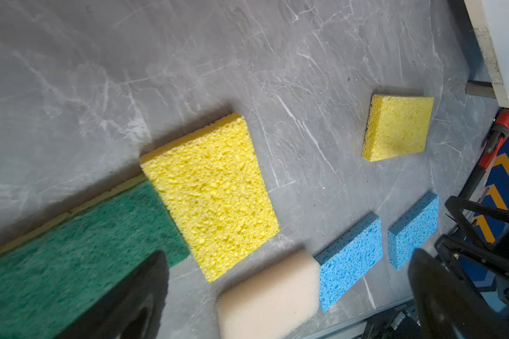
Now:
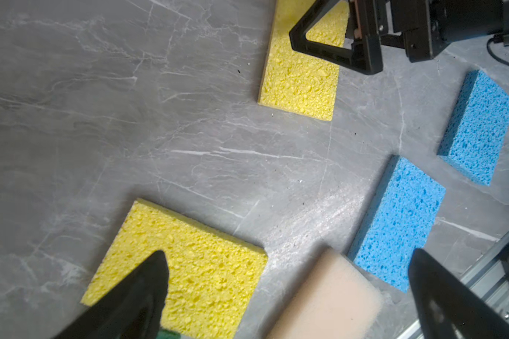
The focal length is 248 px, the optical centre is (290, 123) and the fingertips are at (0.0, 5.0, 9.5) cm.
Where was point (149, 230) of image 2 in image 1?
[234, 147]
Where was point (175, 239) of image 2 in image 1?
[243, 169]
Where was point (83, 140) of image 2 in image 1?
[231, 27]
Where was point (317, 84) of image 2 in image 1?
[375, 134]
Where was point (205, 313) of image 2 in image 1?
[216, 244]
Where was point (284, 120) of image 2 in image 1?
[345, 137]
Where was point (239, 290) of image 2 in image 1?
[248, 242]
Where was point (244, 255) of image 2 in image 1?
[269, 217]
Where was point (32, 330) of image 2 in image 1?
[64, 154]
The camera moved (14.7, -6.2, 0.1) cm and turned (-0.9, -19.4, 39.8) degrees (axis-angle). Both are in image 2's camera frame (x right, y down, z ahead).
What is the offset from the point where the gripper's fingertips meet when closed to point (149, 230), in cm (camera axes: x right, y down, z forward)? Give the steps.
Same point in image 1: (234, 147)
Lens distortion: small
Without the rotation = (234, 147) rotated by (0.9, 19.4, -39.8) degrees = (339, 145)
Parallax in x = 339 − 149 = 190 px
Pixels from centre = 339 − 290 = 49 px
Depth = (focal length × move right − pixels from centre × move ahead) / parallax = (248 × 14.7 − 49 × 0.1) / 190 = (3645.6 − 4.9) / 190 = 3640.7 / 190 = 19.2 cm
Right of the camera ≈ -10.9 cm
Down from the camera ≈ 7.8 cm
Offset = (right, down, depth) − fingertips = (-10.9, 7.8, 19.2) − (0.0, 5.0, 9.5) = (-10.9, 2.8, 9.7) cm
Between the fingers? no
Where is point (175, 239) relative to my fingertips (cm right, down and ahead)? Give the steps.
Same point in image 1: (243, 169)
Lens distortion: small
Without the rotation = (243, 169) rotated by (0.9, 19.4, -39.8) degrees = (361, 157)
Parallax in x = 361 − 175 = 186 px
Pixels from centre = 361 − 290 = 71 px
Depth = (focal length × move right − pixels from centre × move ahead) / parallax = (248 × 14.7 − 71 × 0.1) / 186 = (3645.6 − 7.1) / 186 = 3638.5 / 186 = 19.6 cm
Right of the camera ≈ -9.0 cm
Down from the camera ≈ 8.6 cm
Offset = (right, down, depth) − fingertips = (-9.0, 8.6, 19.6) − (0.0, 5.0, 9.5) = (-9.0, 3.6, 10.1) cm
Between the fingers? no
